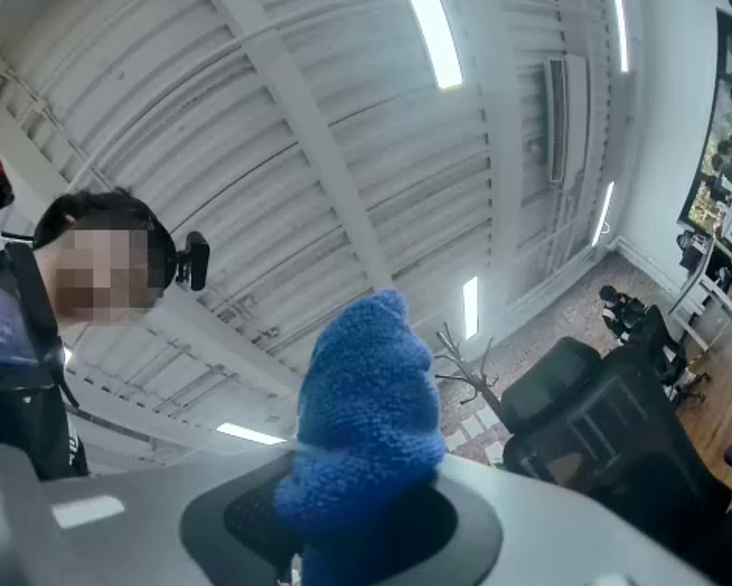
Input: What's the depth to pixel [157, 334] in metres? Round it.
Output: 1.7 m.
Input: Distance between pixel [364, 221] and pixel [544, 443] please
(in metres) Round it.
Output: 1.6 m.
Input: which one is more distant pixel [451, 288] or pixel [549, 415]
Output: Pixel [451, 288].
Input: Which sits further from the lens, pixel [364, 221] or pixel [544, 443]?
Output: Pixel [364, 221].
Input: Looking at this photo, is pixel [202, 232] farther from the camera than pixel [431, 142]? (Y/N)
Output: N.
Input: Give me the direct distance from pixel [157, 334] to pixel [431, 142]. (in metres) Round it.
Output: 2.9 m.
